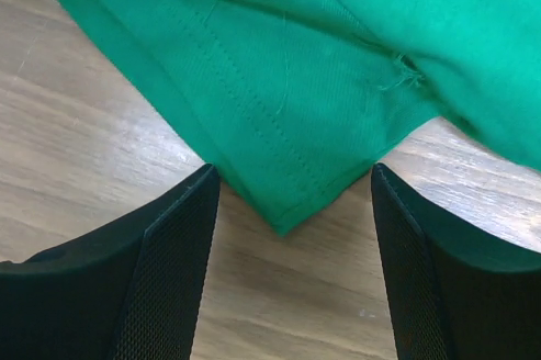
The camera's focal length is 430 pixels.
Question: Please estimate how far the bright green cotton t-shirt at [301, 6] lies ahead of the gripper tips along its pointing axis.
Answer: 3.0 cm

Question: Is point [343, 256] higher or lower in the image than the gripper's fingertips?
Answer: lower

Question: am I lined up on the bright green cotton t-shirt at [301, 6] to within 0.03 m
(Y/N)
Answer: N

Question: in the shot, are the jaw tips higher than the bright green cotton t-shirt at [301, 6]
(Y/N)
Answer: N

